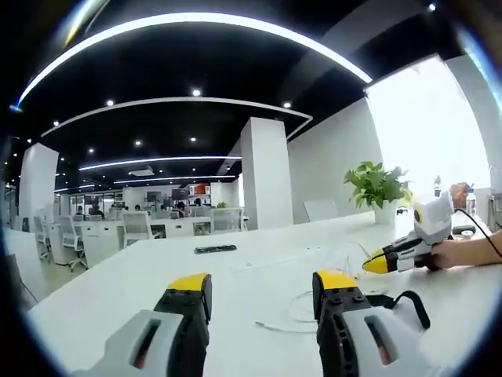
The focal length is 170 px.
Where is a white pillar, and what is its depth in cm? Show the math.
Pixel: (265, 161)
Edges: (243, 174), (289, 171)
Size in pixels = √((289 - 243)² + (174 - 171)²) = 46 px
Physical size ≈ 87.6 cm
Distance = focal length · physical size / size in pixels = 170 · 87.6 / 46 = 323.7 cm
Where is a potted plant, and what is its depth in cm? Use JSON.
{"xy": [379, 188], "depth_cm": 67.5}
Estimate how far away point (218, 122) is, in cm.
324.5
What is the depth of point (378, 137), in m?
1.891
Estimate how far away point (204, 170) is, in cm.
513.7
